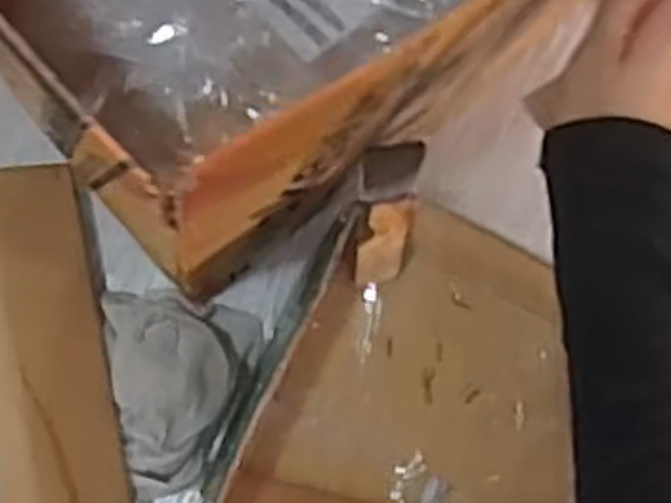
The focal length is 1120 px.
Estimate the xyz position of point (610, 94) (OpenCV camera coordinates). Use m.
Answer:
(0.108, -0.062, 0.450)

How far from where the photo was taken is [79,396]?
54.8 cm

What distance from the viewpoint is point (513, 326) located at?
0.594 meters

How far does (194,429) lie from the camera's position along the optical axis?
0.536 meters

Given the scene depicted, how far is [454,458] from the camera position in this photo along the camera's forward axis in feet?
1.944

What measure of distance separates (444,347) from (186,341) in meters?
0.139

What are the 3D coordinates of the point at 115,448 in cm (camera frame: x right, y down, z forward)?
(-10.9, 9.8, 54.9)

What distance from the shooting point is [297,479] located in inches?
22.87

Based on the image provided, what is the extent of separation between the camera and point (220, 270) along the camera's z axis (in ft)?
1.906

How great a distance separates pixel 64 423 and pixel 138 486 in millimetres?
51

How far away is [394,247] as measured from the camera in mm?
557

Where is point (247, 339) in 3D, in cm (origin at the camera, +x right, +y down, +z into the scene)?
(-4.7, 4.6, 58.7)

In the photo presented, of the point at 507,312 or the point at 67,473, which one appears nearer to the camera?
the point at 67,473

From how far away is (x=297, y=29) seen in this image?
1.808ft

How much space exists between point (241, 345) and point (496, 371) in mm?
134

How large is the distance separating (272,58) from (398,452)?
0.714ft

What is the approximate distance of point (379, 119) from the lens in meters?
0.463

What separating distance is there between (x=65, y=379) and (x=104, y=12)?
20.6 centimetres

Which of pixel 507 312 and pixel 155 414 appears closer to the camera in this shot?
pixel 155 414

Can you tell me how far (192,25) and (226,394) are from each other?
20.0 centimetres
